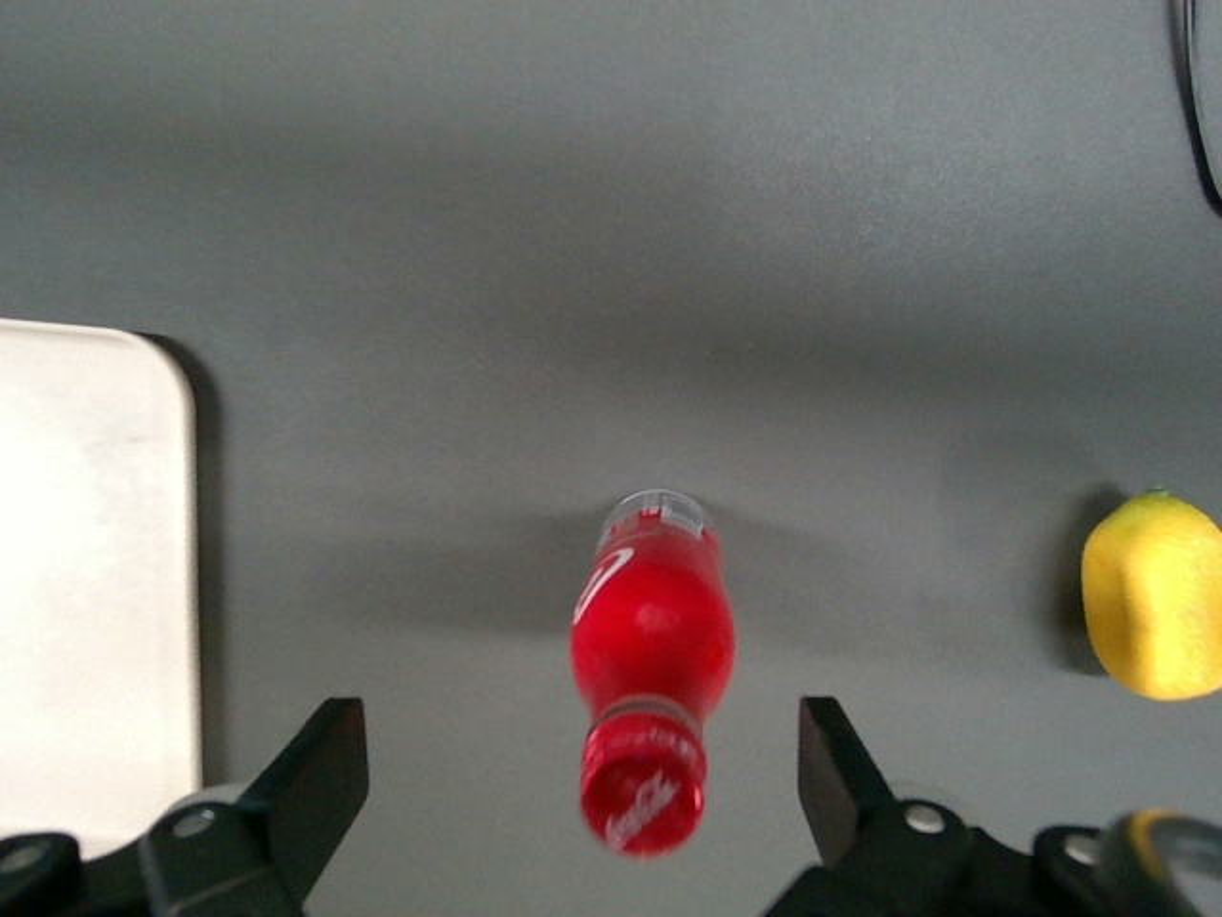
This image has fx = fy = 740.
1. Take the cap at (642, 763) as the reference point: in the frame, is the coke bottle up or down from it? Return JSON.
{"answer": "up"}
2. is the cap at (642, 763) more than 0.4 inches across
Return JSON.
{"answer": true}
